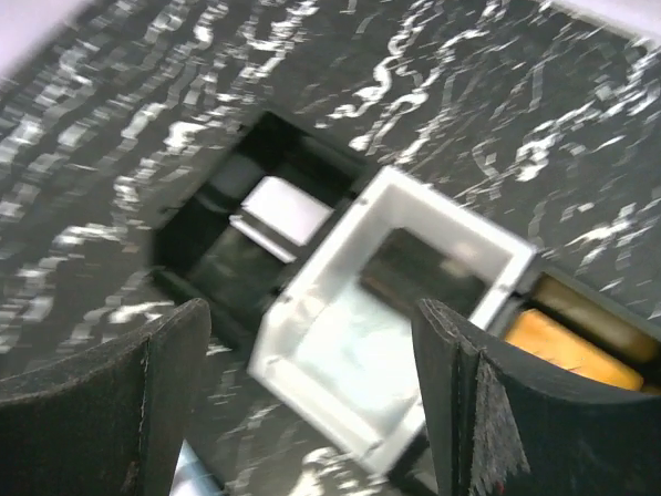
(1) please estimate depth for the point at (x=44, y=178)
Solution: about 18.0 in
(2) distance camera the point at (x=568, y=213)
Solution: about 14.7 in
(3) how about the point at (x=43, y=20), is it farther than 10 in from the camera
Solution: yep
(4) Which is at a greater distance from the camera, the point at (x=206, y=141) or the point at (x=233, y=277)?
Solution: the point at (x=206, y=141)
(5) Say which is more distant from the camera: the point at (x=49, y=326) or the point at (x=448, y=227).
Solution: the point at (x=49, y=326)
